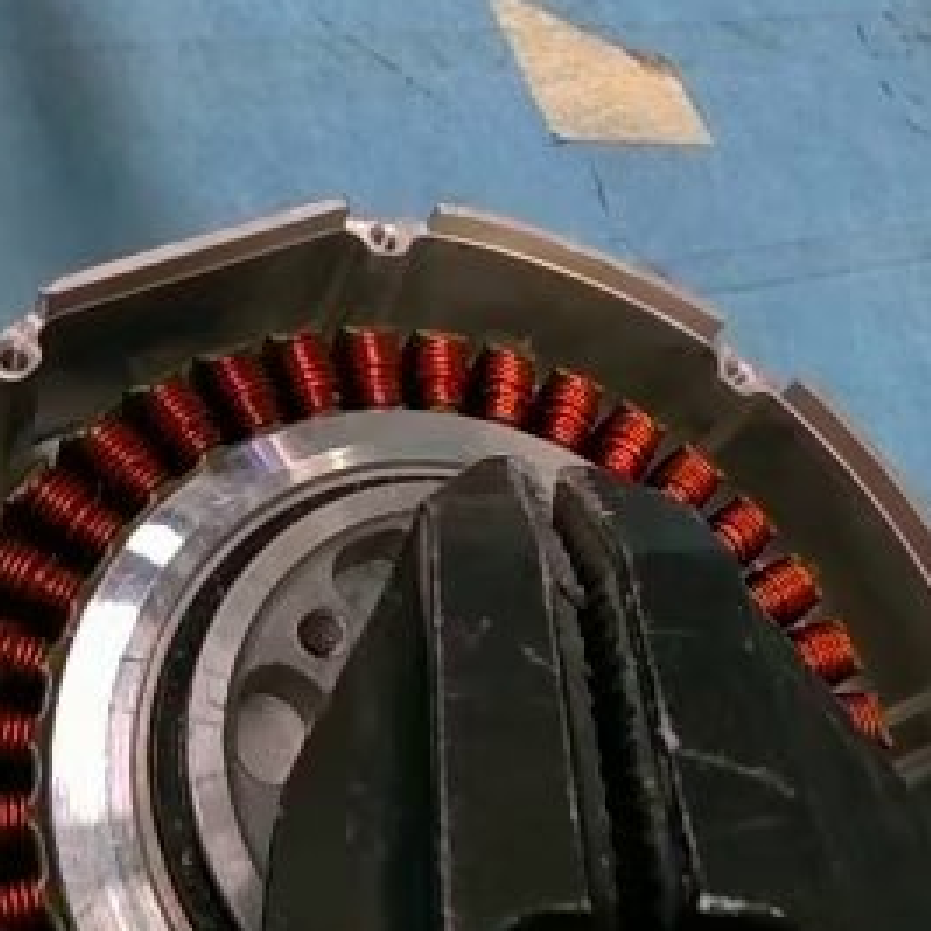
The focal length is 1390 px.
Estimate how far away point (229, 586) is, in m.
0.103
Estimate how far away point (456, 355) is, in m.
0.118
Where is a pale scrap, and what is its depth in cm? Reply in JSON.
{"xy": [596, 71], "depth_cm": 18.1}
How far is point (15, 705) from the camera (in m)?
0.101
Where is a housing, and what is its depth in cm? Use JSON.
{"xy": [295, 260], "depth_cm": 11.9}
